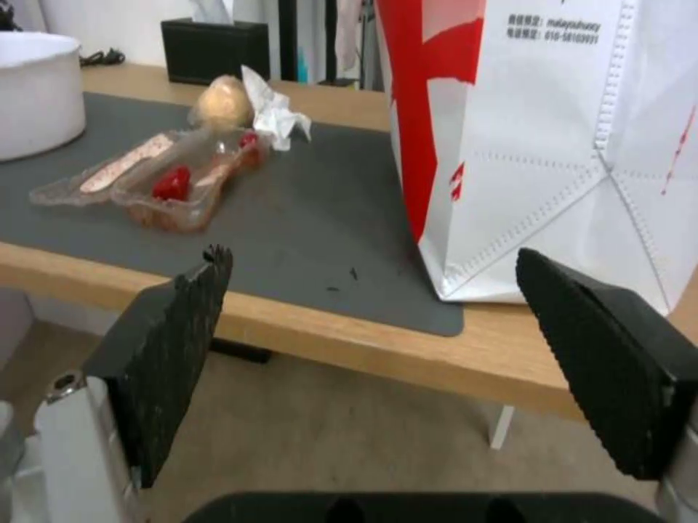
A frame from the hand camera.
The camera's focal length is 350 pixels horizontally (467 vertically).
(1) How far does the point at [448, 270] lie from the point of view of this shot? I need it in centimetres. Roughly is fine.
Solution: Maybe 30 centimetres.
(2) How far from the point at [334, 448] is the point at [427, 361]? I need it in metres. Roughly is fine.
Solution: I get 0.94 metres.
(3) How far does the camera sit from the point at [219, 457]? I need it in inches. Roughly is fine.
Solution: Estimated at 43 inches.
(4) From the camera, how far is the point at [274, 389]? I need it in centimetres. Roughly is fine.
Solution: Roughly 126 centimetres from the viewpoint.
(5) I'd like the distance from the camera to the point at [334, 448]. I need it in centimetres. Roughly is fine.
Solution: Around 112 centimetres.
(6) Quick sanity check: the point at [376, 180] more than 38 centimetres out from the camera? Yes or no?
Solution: yes
